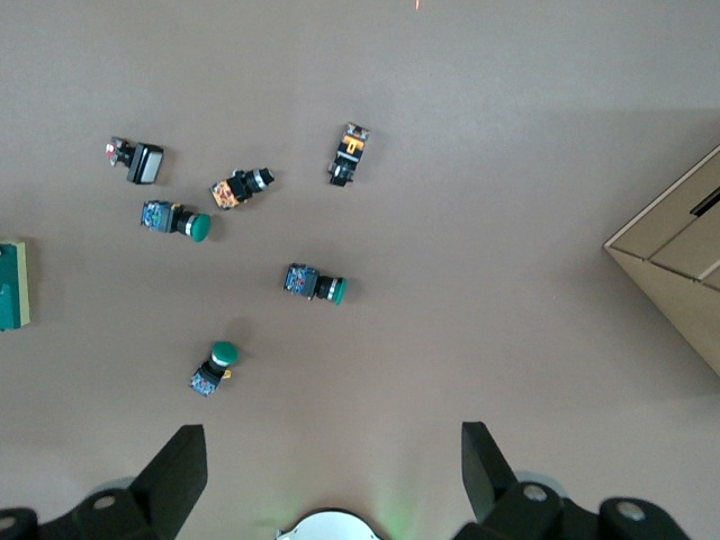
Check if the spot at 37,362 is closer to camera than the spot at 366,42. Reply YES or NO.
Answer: NO
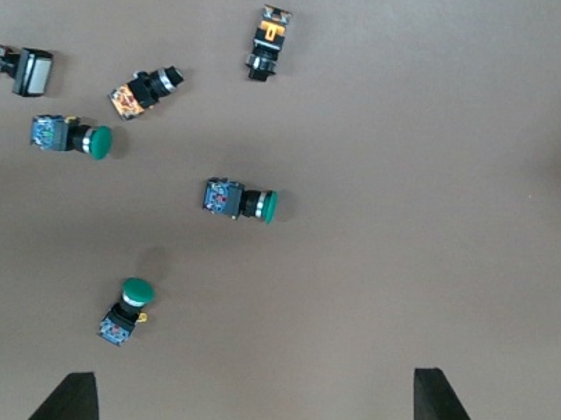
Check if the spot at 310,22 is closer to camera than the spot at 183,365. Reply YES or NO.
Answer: YES
